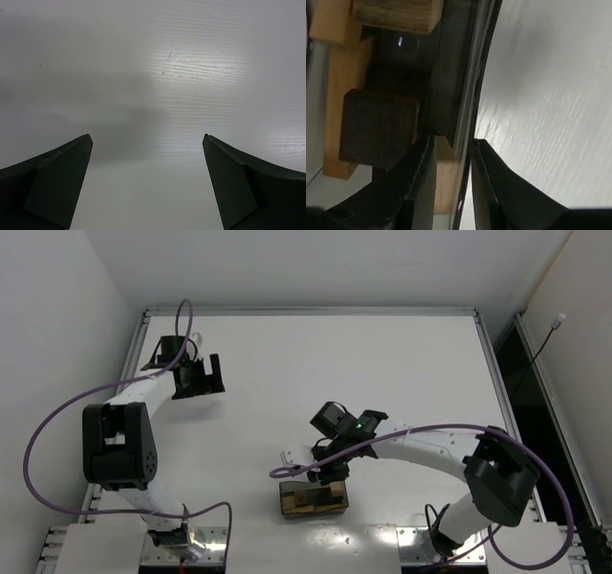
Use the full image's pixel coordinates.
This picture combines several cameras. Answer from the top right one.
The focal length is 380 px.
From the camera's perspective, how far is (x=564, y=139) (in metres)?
0.216

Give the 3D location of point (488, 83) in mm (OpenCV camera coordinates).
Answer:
(16, -17, 205)

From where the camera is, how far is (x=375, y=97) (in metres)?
0.148

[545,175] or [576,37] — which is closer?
[576,37]

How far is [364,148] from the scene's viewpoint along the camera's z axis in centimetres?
15.3

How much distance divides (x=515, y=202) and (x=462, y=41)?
12.6 cm

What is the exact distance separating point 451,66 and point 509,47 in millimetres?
32

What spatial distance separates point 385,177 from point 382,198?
1.5 centimetres

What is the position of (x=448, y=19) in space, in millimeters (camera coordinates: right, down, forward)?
(-5, -50, 193)

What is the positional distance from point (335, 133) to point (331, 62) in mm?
35

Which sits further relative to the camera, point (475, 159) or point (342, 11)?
point (342, 11)

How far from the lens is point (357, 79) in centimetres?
18.2

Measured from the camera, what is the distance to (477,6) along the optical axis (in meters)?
0.190

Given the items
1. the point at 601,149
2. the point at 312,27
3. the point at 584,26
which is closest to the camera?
the point at 312,27

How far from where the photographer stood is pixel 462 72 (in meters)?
0.202

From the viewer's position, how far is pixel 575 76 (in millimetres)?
203

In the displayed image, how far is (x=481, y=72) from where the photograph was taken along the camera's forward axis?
198 mm
